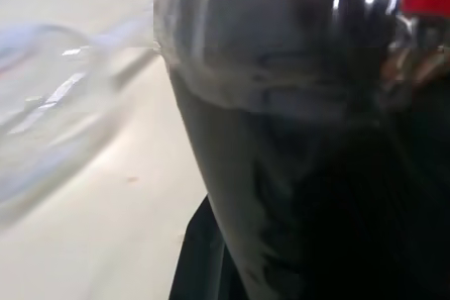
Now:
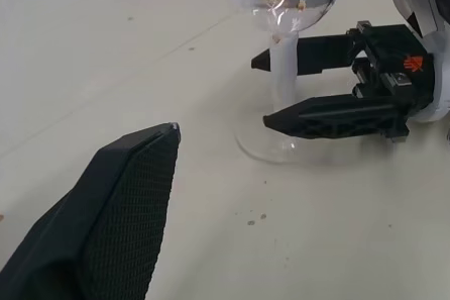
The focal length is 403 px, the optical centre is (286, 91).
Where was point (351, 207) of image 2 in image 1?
out of view
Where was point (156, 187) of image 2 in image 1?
on the gripper
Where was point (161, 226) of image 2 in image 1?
on the gripper
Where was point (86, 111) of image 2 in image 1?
out of view
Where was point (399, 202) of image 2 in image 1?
out of view
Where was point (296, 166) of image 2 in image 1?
out of view
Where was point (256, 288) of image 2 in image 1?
out of view
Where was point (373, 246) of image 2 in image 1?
out of view
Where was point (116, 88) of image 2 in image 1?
out of view
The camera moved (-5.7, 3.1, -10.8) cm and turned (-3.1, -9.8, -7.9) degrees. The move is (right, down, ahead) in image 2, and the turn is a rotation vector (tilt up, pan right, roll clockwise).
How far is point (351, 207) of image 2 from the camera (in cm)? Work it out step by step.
Match in image 1: out of view, so can't triangulate
Depth ≈ 23.8 cm
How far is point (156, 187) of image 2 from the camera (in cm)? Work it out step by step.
Match in image 1: it moves with the camera, so can't triangulate
Depth ≈ 8.6 cm
